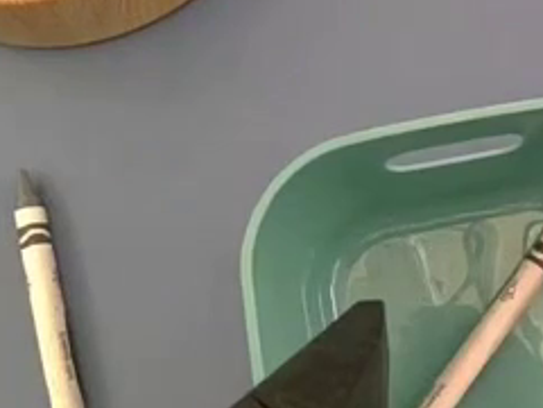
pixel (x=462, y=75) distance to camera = 23 cm.
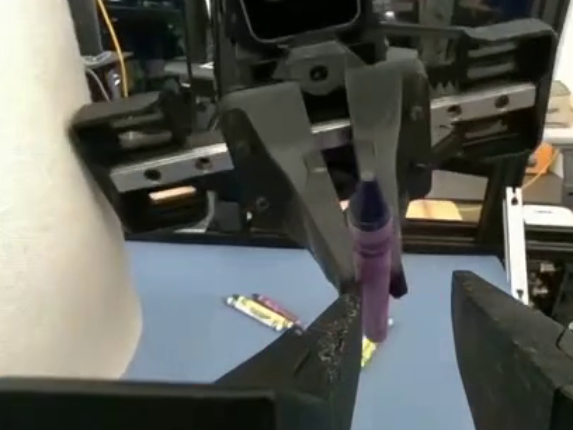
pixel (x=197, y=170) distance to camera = 19 cm.
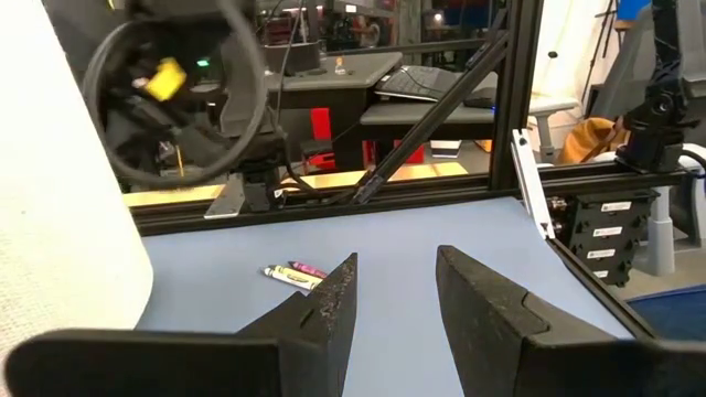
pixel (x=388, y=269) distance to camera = 41 cm.
